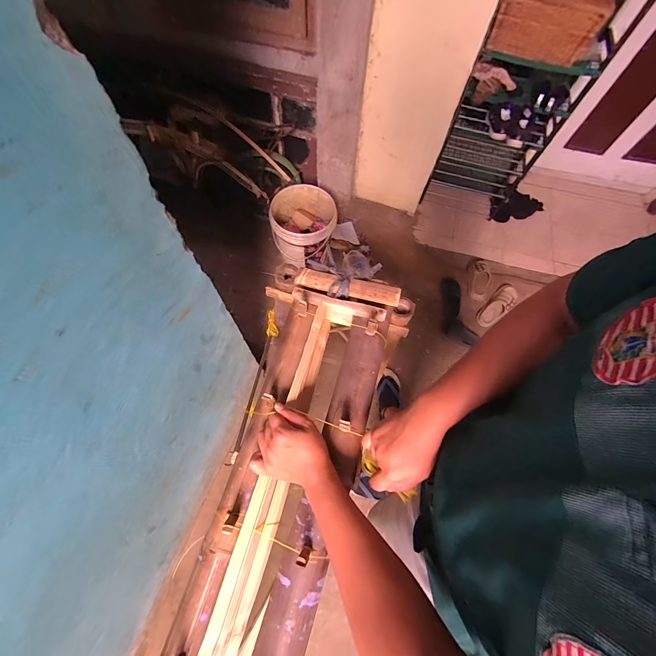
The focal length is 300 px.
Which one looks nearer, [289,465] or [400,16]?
[289,465]

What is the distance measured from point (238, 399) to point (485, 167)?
1852mm

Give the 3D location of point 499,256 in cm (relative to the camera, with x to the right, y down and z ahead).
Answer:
(101.6, -42.3, 180.3)

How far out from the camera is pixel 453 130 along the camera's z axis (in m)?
1.598

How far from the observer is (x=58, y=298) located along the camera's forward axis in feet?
1.239

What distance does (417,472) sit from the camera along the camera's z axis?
418 mm

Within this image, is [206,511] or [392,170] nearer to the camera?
[206,511]

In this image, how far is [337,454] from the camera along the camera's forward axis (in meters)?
0.517

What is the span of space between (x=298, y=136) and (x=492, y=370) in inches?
58.99

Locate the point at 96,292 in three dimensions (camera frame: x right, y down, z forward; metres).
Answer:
(-0.323, -0.050, 0.425)

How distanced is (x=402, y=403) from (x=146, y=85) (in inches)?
69.21

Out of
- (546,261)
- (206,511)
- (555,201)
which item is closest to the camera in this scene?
(206,511)

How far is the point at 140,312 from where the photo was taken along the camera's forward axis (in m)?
0.527

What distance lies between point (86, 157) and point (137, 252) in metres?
0.143

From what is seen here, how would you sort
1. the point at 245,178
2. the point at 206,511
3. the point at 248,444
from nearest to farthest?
the point at 248,444 < the point at 206,511 < the point at 245,178

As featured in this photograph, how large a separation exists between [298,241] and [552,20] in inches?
51.36

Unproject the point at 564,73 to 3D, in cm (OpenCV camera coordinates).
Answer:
(109.0, -117.3, 140.3)

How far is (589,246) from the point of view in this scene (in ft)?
6.376

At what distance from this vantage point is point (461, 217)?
76.09 inches

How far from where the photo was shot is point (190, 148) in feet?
4.844

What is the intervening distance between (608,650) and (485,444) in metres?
0.204

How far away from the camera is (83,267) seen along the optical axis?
0.391 meters

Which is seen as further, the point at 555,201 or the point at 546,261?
the point at 555,201
